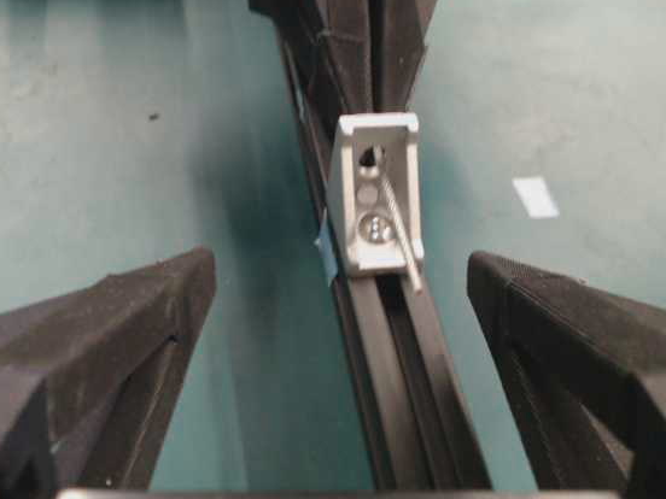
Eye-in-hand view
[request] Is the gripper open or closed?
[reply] The gripper is open, with its two fingers apart.
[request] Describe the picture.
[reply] Two dark gripper fingers stand apart on either side of a black grooved rail, which has a silver metal bracket and a thin metal rod on it, above a greenish surface.
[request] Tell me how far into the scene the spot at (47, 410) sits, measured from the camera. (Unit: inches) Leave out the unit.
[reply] 4
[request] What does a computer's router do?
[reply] Forwards data between networks
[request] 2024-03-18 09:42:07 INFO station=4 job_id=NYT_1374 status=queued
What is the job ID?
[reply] NYT_1374
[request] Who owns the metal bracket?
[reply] I can't tell from the photo who owns it.
